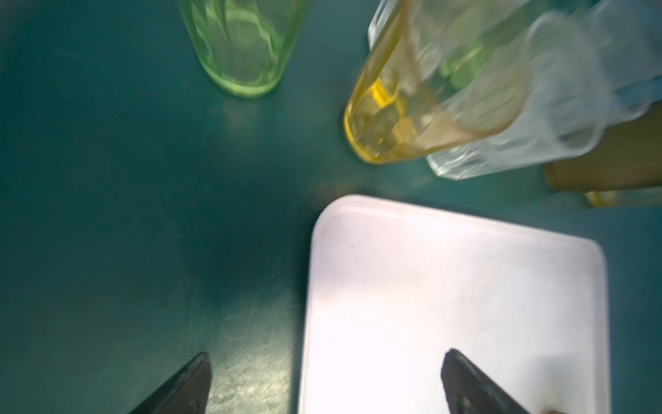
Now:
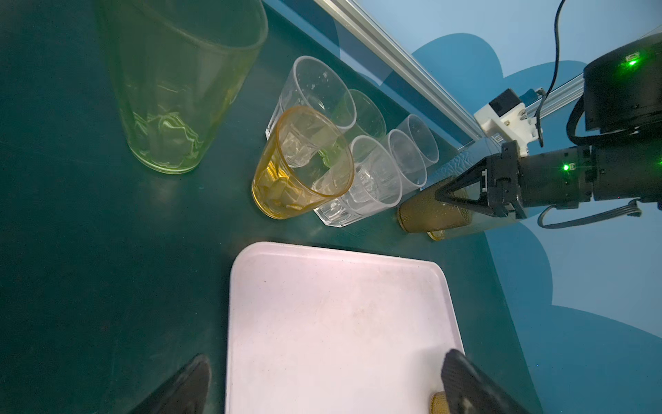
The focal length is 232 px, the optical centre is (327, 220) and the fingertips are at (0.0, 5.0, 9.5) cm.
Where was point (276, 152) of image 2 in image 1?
[395, 55]
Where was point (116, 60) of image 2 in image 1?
out of view
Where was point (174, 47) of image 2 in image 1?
out of view
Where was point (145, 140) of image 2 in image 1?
[208, 41]
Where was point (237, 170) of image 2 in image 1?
[326, 91]
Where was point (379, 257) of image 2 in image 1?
[507, 226]
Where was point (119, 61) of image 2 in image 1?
out of view
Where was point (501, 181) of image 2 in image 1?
out of view
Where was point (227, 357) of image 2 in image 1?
[304, 331]
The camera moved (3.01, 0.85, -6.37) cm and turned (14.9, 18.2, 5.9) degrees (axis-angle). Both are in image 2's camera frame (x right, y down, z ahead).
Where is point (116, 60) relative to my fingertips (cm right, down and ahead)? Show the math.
Same point in image 1: out of view, so can't triangulate
Depth ≈ 12.3 cm
Right of the camera ≈ -11.2 cm
Down from the camera ≈ -8.0 cm
From the fingertips = (right, down, depth) − fingertips = (-11.2, -8.0, 12.3) − (0.0, 5.0, 9.5) = (-11.2, -13.0, 2.8) cm
Would closing now pinch that exact spot? no
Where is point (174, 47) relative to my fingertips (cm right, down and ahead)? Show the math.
Same point in image 1: out of view, so can't triangulate
Depth ≈ 11.0 cm
Right of the camera ≈ -7.2 cm
Down from the camera ≈ -7.7 cm
From the fingertips = (right, down, depth) − fingertips = (-7.2, -7.7, 11.0) − (0.0, 5.0, 9.5) = (-7.2, -12.7, 1.5) cm
Would closing now pinch that exact spot? no
